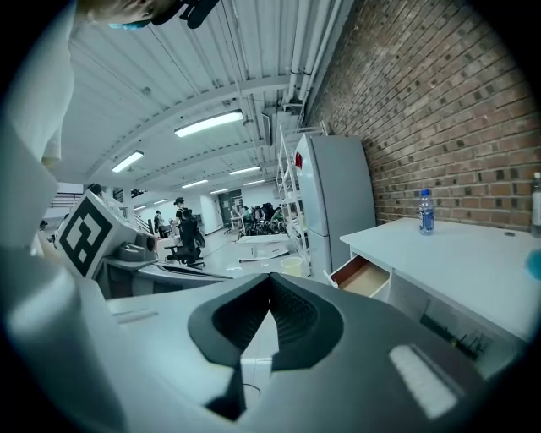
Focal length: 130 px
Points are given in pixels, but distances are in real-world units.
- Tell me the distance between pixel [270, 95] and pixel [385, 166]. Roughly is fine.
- About 2.09 m.
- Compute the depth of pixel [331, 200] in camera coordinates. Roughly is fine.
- About 0.96 m.
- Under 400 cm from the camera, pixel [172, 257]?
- Yes.
